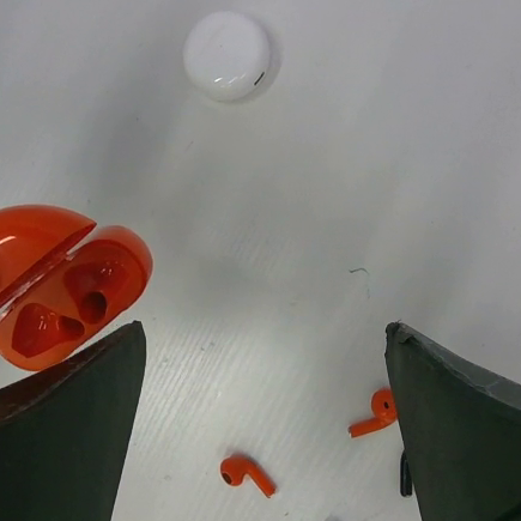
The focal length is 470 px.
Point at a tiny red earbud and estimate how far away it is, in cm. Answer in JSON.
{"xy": [237, 466], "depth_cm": 25.0}
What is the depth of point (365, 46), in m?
0.258
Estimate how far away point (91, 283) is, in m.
0.120
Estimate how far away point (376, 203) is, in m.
0.252
